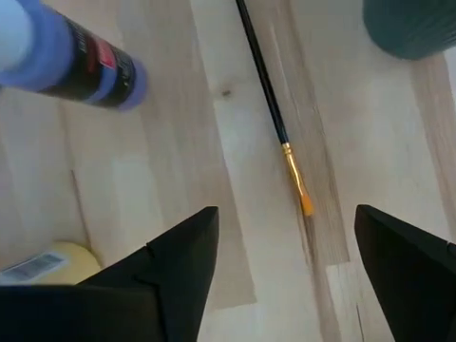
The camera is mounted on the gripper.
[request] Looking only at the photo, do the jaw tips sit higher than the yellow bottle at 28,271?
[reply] Yes.
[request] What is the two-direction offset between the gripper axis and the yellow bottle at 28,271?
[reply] 127mm to the left, 45mm down.
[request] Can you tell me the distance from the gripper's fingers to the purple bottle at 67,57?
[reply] About 105mm.
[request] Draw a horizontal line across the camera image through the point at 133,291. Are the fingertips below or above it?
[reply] Above.
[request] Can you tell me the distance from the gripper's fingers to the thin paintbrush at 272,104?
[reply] About 85mm.
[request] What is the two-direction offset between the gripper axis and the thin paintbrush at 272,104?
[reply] 7mm to the left, 28mm up.
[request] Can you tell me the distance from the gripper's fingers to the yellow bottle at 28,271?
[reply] About 137mm.
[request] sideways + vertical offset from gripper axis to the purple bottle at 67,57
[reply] 86mm to the left, 54mm up.
